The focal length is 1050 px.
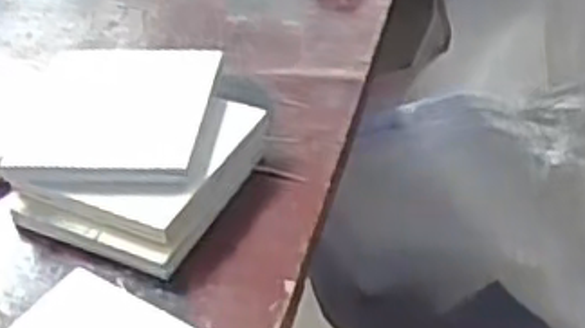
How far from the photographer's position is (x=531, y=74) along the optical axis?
2.815 ft

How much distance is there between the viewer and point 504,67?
843 mm

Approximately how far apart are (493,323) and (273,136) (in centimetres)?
18.6

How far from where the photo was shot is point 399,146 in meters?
0.552

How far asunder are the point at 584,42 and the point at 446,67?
0.108m

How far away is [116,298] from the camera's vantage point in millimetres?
437

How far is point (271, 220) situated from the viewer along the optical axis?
47.6 centimetres

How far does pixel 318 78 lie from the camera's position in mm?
543

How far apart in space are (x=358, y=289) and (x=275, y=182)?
27.6 centimetres

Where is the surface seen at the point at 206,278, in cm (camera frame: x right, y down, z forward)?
(-3.7, 4.9, 45.3)

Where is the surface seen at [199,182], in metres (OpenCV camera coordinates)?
(-0.041, 0.008, 0.468)

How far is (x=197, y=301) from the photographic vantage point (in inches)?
17.40

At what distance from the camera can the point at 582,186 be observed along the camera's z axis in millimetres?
573

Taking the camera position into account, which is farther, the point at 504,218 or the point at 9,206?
the point at 504,218

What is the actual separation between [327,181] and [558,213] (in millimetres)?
145

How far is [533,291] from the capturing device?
56.7 centimetres

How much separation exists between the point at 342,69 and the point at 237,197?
0.106 metres

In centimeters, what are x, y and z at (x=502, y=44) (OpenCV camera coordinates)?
(16.3, -9.3, 81.1)

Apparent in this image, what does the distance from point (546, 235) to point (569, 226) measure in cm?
1.5
